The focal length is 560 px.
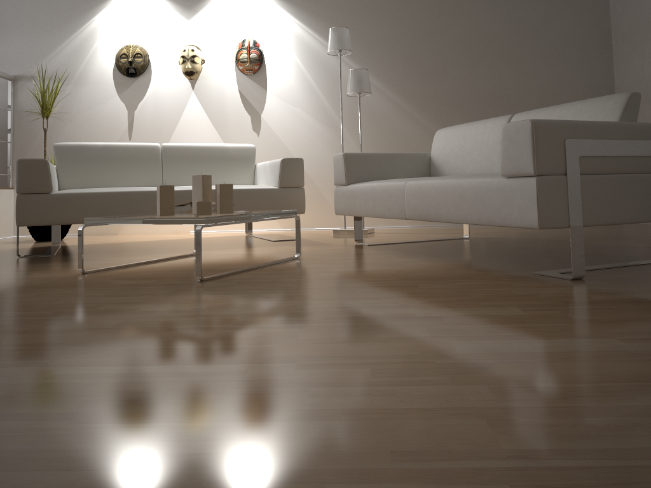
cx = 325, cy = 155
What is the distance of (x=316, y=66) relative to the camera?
200 inches

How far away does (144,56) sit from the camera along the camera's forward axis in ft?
16.8

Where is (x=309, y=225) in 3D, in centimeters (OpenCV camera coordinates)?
(-15, 64, 500)

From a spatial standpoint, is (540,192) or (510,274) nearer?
(540,192)

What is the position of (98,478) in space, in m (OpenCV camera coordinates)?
(-0.28, 0.39, 0.68)

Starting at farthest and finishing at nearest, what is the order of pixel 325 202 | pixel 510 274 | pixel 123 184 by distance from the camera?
pixel 325 202, pixel 123 184, pixel 510 274

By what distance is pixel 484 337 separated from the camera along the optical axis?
4.13 feet

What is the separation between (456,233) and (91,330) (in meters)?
3.13

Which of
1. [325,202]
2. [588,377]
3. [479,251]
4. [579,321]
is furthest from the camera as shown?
[325,202]

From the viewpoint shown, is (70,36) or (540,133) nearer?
(540,133)

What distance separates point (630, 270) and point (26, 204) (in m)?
3.09

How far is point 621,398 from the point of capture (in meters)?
0.88

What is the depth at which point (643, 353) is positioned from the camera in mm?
1110

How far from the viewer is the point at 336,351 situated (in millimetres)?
1187

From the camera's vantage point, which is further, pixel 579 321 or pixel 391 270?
pixel 391 270

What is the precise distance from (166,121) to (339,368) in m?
4.36

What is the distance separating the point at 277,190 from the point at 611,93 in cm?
321

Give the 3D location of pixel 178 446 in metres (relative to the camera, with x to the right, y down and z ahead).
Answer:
(-0.20, 0.40, 0.76)

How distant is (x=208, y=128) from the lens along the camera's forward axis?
16.7 feet

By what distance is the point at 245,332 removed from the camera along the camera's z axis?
1.37 m

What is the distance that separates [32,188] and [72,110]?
213 cm

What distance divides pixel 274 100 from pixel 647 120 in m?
3.11

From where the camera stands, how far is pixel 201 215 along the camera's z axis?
2.40 m
